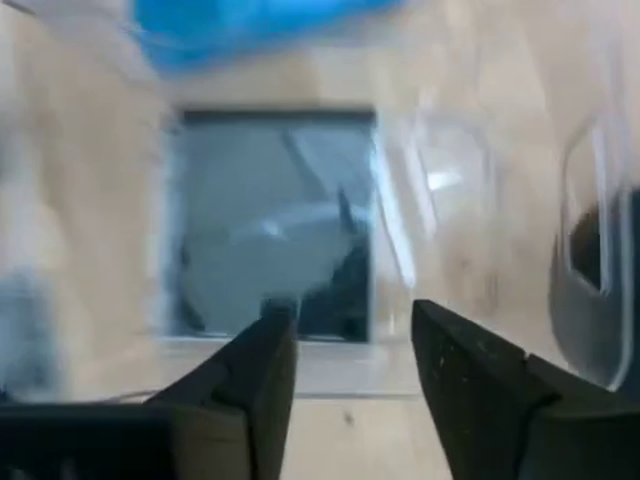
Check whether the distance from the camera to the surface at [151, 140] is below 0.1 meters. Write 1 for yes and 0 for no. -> 0
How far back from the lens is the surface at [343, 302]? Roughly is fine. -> approximately 0.27 meters
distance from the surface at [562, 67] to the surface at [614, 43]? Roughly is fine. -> approximately 0.04 meters
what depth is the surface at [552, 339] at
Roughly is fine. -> approximately 0.27 meters
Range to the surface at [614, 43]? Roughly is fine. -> approximately 0.28 meters
